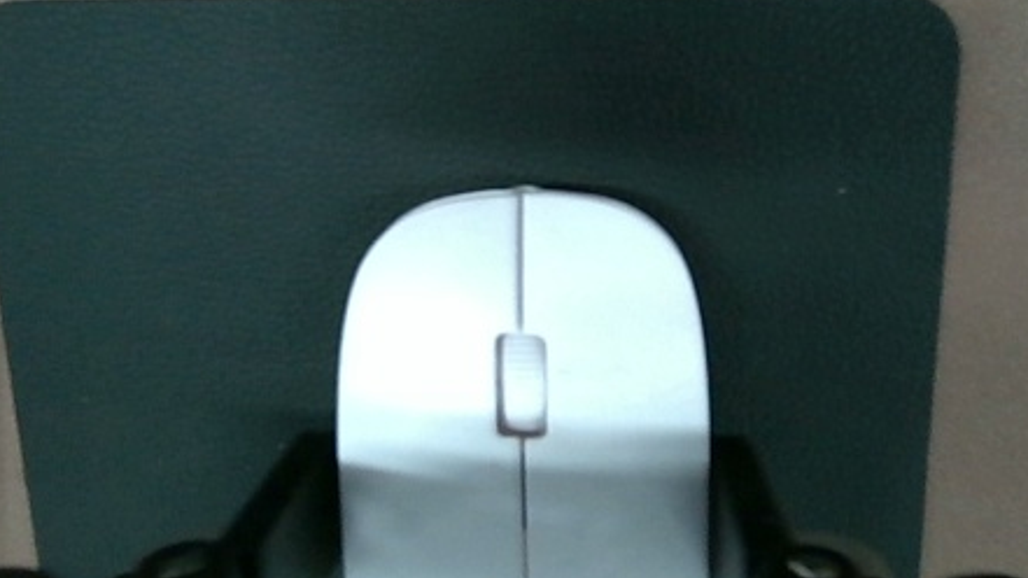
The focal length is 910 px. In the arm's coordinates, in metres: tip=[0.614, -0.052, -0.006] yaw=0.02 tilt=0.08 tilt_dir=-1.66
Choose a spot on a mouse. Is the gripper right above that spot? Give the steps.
Mouse: at (527, 395)
Going straight down, the gripper lands at: (521, 507)
Error right in the picture ≈ 0.003 m
Error up in the picture ≈ 0.032 m
Picture right, in the arm's axes = (cos(yaw), sin(yaw)) = (cos(0.02), sin(0.02)) = (1.000, 0.020)
Picture up, in the arm's axes = (-sin(yaw), cos(yaw)) = (-0.020, 1.000)
Move = error right · picture right + error up · picture up = 0.003 · (1.000, 0.020) + 0.032 · (-0.020, 1.000) = (0.002, 0.032) m
Goal = tip + move = (0.614, -0.052) + (0.002, 0.032) = (0.616, -0.020) m
Length of the move = √(0.002² + 0.032²) = 0.032 m
Lined up (within 0.02 m)? 0.032 ≥ 0.02, so no
